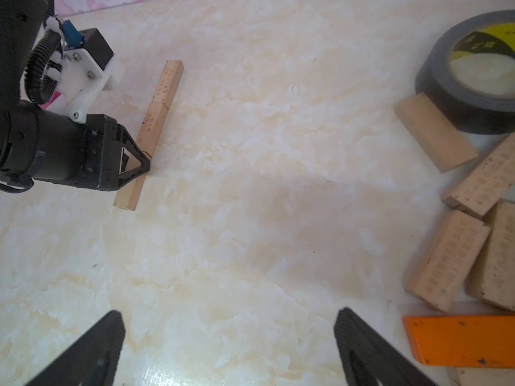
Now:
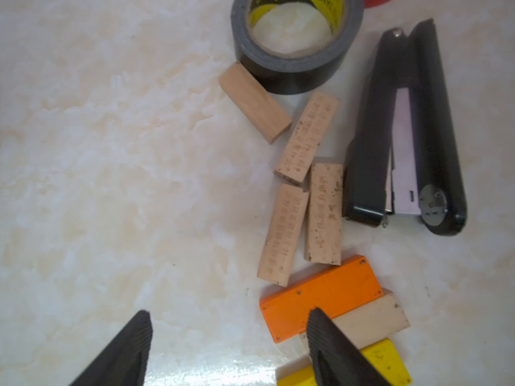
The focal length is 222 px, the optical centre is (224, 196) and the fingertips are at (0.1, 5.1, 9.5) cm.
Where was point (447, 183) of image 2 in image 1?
out of view
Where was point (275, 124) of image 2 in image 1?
[457, 155]
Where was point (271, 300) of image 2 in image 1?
[423, 319]
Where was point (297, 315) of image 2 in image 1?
[456, 347]
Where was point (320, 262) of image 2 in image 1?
[494, 302]
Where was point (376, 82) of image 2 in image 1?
out of view
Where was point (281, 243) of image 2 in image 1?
[447, 267]
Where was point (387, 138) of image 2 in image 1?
out of view
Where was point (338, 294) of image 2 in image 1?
out of view
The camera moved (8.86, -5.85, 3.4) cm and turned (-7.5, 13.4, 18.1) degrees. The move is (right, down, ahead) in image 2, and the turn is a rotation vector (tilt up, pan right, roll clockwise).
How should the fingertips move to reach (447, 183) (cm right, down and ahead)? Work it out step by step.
Match in image 1: out of view, so can't triangulate
Estimated depth ≈ 15.1 cm
Right of the camera = (x - centre x) * depth / focal length = (447 - 224) * 15.1 / 222 = 15.2 cm
Down from the camera = (y - centre y) * depth / focal length = (183 - 196) * 15.1 / 222 = -0.9 cm
From the fingertips = (right, down, depth) - fingertips = (15.2, -0.9, 15.1) - (0.1, 5.1, 9.5) = (15.1, -6.0, 5.6) cm
Between the fingers? no
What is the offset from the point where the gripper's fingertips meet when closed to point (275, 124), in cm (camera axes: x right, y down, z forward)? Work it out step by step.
Match in image 1: (457, 155)
Lens distortion: small
Without the rotation = (457, 155) rotated by (7.5, -13.4, -18.1) degrees = (353, 80)
Disparity in x = 353 - 275 = 78 px
Pixels from centre = 353 - 224 = 129 px
Depth = (focal length * move right - pixels from centre * move ahead) / disparity = (222 * 8.86 - 129 * 3.4) / 78 = (1966.92 - 438.6) / 78 = 1528.32 / 78 = 19.6 cm
Right of the camera ≈ 4.4 cm
Down from the camera ≈ -5.9 cm
From the fingertips = (right, down, depth) - fingertips = (4.4, -5.9, 19.6) - (0.1, 5.1, 9.5) = (4.3, -11.0, 10.1) cm
Between the fingers? no
